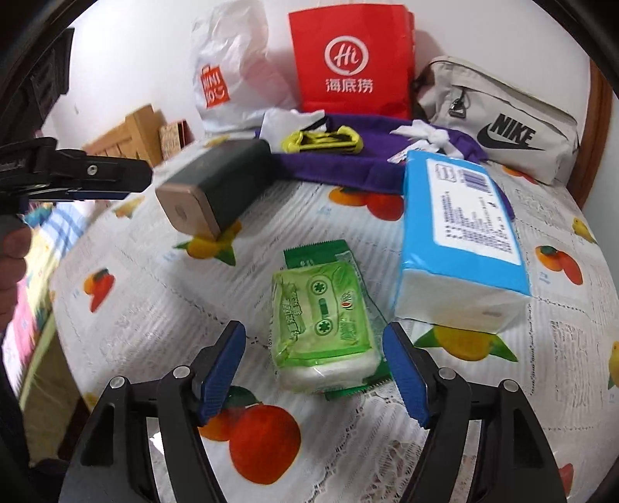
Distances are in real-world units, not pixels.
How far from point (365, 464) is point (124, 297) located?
0.841ft

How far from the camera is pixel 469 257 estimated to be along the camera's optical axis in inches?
4.50

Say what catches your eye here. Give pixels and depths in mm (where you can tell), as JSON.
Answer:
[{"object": "pouch", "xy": [499, 116]}, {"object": "table cover", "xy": [163, 310], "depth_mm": 176}, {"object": "small packet", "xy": [325, 325], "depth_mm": 123}, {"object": "tissue pack", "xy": [460, 228], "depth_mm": 128}]

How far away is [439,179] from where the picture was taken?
165mm

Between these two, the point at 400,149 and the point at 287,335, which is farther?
the point at 400,149

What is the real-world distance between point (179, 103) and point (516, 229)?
1.032m

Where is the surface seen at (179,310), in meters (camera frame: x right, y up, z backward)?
(-0.114, -0.040, -0.175)

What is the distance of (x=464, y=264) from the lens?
0.370ft

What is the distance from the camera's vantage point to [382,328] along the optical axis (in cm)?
15.2

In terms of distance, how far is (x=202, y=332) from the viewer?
16.1cm

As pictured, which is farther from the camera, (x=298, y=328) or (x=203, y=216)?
(x=203, y=216)

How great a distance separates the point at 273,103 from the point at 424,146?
1.105 ft

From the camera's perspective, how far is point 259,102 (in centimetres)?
40.7

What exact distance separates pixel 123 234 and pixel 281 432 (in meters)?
0.328

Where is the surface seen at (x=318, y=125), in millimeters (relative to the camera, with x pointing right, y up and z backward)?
(6, 203, -311)

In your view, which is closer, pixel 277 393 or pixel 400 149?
pixel 277 393

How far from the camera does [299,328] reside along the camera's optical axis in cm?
12.3

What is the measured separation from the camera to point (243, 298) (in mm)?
179
